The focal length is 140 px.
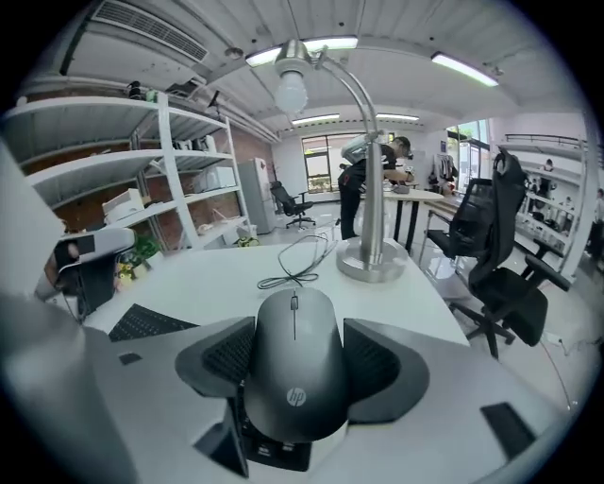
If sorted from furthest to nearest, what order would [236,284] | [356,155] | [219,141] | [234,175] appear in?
[219,141], [234,175], [356,155], [236,284]

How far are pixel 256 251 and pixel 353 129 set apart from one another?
552.2 centimetres

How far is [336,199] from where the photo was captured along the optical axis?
16.486 ft

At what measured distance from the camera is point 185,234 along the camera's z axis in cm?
107.1

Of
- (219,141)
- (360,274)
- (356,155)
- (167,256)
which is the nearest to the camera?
(360,274)

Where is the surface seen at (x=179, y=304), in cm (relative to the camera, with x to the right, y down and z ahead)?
(-26.5, 12.8, 24.7)

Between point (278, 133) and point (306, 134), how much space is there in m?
0.908

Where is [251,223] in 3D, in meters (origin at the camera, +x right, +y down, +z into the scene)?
(-0.999, -0.477, 2.827)

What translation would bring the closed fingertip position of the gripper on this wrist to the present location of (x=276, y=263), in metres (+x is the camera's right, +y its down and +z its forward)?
(-0.053, -0.012, 0.245)

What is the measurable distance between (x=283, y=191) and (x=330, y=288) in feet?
9.868

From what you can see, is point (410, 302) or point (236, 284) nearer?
point (410, 302)

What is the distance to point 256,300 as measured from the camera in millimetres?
247

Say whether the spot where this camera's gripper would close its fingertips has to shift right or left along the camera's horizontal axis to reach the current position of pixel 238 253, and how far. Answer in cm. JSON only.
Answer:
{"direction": "left", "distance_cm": 18.9}

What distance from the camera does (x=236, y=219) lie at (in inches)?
70.43

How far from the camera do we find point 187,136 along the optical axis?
1.235 metres

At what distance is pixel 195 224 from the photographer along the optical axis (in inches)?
67.97

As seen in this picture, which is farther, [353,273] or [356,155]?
[356,155]

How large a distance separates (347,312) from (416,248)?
6.920 feet

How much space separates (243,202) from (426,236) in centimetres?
217.8

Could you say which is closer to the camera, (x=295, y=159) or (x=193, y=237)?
(x=193, y=237)

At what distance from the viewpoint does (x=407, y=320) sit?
15.9 centimetres

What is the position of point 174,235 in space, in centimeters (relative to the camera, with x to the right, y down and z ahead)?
(-152.6, -13.3, 139.8)

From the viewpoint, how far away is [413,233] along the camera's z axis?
4.414ft

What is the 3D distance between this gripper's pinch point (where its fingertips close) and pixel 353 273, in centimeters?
18.7

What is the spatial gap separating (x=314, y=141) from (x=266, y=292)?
5.488 m

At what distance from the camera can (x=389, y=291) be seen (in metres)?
0.214

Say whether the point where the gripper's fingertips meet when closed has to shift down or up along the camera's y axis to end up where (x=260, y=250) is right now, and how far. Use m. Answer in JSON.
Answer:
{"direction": "up", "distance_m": 0.040}
